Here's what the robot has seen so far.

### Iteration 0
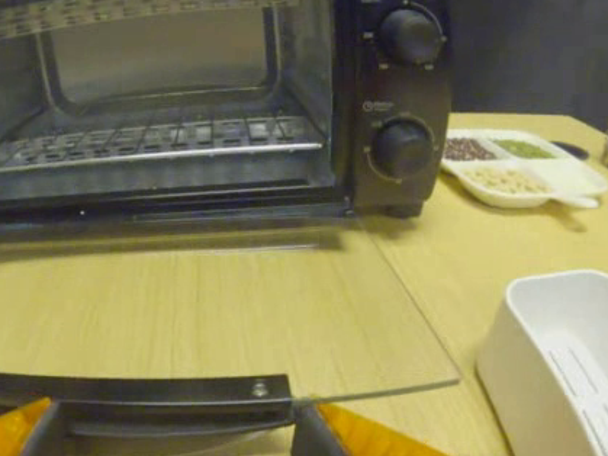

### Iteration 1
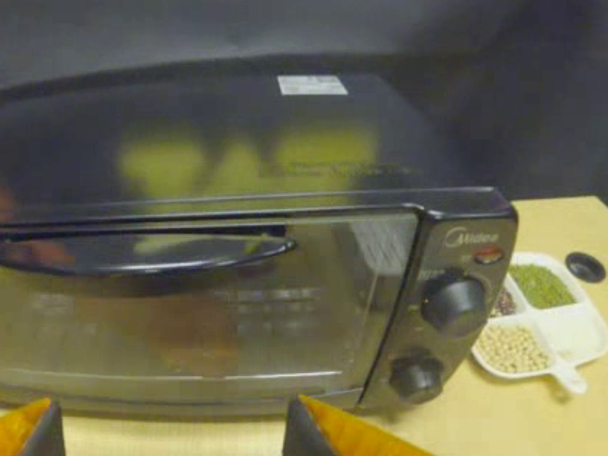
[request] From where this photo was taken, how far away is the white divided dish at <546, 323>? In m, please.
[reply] 0.383m
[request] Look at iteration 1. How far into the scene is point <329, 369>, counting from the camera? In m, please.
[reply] 0.273m
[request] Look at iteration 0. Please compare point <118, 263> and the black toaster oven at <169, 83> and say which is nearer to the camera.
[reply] Point <118, 263>
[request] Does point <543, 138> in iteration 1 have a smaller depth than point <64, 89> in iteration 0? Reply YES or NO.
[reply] NO
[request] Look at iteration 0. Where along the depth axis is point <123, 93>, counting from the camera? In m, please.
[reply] 0.440m
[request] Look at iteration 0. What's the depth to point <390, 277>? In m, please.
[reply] 0.266m
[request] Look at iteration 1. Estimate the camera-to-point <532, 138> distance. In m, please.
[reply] 0.650m
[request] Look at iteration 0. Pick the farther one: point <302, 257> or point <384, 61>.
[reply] Point <302, 257>
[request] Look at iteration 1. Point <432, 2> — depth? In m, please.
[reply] 0.506m
